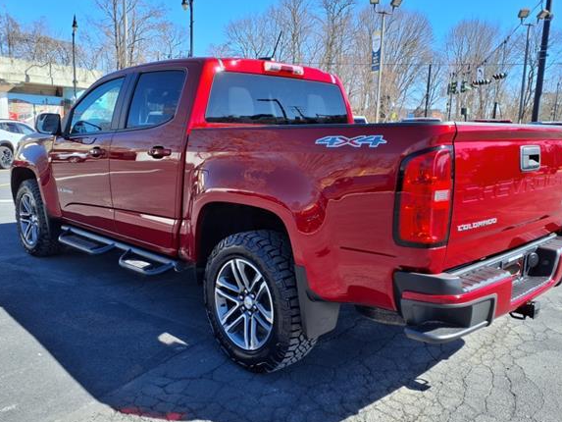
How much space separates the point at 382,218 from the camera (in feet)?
7.11

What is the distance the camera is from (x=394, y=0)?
71.5 ft

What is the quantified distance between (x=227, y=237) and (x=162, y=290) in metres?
1.43

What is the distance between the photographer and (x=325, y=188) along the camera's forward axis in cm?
238

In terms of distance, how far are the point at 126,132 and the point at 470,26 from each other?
165 feet

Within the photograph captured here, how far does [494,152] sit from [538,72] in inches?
619

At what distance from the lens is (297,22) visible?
39.1 metres

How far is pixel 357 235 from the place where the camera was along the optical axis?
2.28 metres

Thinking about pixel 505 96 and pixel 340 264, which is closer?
pixel 340 264

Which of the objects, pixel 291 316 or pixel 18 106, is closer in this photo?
pixel 291 316

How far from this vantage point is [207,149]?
3.12 metres

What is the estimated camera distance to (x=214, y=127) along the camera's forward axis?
3326 millimetres

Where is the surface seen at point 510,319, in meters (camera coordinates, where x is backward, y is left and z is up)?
(-3.76, -1.89, -0.89)

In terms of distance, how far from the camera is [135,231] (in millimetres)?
3954

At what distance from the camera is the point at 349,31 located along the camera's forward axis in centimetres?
3996

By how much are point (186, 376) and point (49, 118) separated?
3457mm

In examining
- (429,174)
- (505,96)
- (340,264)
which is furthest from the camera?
(505,96)

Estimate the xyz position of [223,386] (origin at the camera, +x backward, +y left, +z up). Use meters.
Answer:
(-2.85, 0.36, -1.08)

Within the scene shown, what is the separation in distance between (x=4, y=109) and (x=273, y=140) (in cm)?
3402

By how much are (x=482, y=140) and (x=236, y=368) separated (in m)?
2.05

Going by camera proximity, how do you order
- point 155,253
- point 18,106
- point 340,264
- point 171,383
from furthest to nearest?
1. point 18,106
2. point 155,253
3. point 171,383
4. point 340,264

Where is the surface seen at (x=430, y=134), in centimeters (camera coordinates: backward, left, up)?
(-202, -66, 34)
